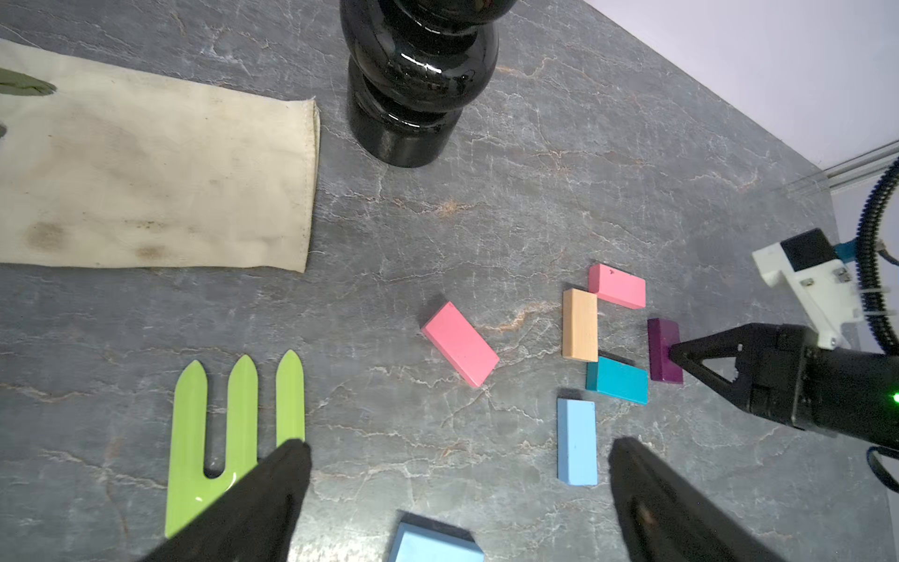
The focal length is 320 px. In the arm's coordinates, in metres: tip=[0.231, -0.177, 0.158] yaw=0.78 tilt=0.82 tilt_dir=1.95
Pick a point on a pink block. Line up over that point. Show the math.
Pink block: pixel (447, 329)
Where the gripper would land: (374, 406)
Error right in the image ≈ 0.049 m
Error up in the image ≈ 0.051 m
Image right, in the arm's axes = (cos(yaw), sin(yaw)) = (cos(0.78), sin(0.78)) = (0.711, 0.703)
Image up, in the arm's axes = (-sin(yaw), cos(yaw)) = (-0.703, 0.711)
Move = error right × image right + error up × image up = 0.049 × (0.711, 0.703) + 0.051 × (-0.703, 0.711) = (-0.001, 0.071) m
Goal = tip + move = (0.231, -0.177) + (-0.001, 0.071) = (0.230, -0.106) m
Length of the move = √((-0.001)² + 0.071²) = 0.071 m
Lined up before the move (within 0.02 m)? 0.071 ≥ 0.02, so no
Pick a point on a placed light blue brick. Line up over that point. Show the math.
Placed light blue brick: pixel (578, 467)
Where the gripper would land: (374, 406)
Error right in the image ≈ 0.162 m
Error up in the image ≈ -0.048 m
Image right, in the arm's axes = (cos(yaw), sin(yaw)) = (cos(0.78), sin(0.78)) = (0.711, 0.703)
Image up, in the arm's axes = (-sin(yaw), cos(yaw)) = (-0.703, 0.711)
Move = error right × image right + error up × image up = 0.162 × (0.711, 0.703) + (-0.048) × (-0.703, 0.711) = (0.149, 0.080) m
Goal = tip + move = (0.231, -0.177) + (0.149, 0.080) = (0.380, -0.097) m
Length of the move = √(0.149² + 0.080²) = 0.169 m
Lined up before the move (within 0.02 m)? 0.169 ≥ 0.02, so no
